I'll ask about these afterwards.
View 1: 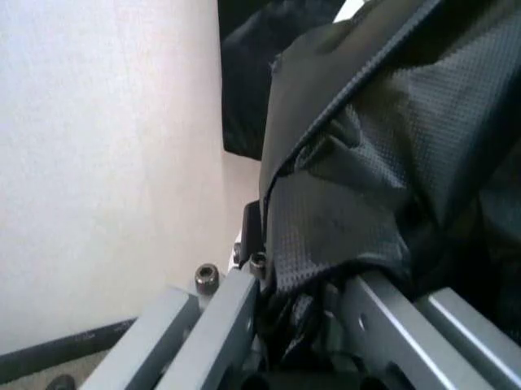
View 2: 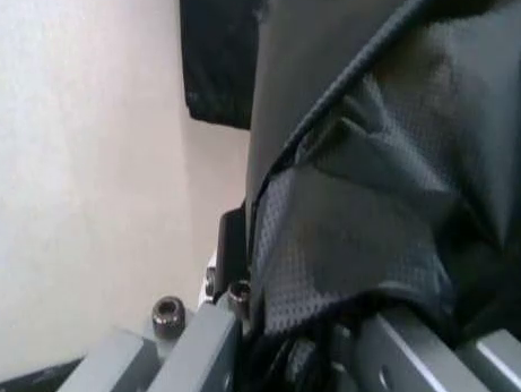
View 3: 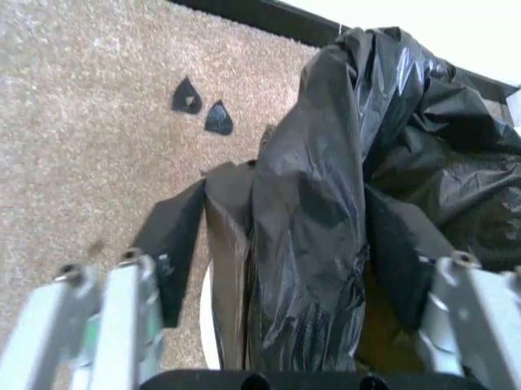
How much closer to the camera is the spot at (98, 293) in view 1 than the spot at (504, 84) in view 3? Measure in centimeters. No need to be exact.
33 centimeters

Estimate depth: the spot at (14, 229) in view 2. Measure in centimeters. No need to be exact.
34 centimeters

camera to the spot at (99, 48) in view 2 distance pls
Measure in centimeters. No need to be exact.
29 centimeters

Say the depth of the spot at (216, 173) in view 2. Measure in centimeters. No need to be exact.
40 centimeters

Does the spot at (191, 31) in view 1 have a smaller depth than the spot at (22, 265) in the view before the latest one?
yep

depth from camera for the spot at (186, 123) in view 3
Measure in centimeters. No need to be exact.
40 centimeters

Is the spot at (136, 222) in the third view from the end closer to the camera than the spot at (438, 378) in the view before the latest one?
nope

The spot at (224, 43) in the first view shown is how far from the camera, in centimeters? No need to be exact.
25 centimeters

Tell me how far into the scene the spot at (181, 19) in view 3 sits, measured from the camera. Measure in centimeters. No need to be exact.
43 centimeters

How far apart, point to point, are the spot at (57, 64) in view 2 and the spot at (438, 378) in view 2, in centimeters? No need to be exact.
31 centimeters

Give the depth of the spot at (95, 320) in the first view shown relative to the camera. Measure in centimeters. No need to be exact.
47 centimeters

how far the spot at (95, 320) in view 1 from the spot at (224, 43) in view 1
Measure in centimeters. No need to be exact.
44 centimeters

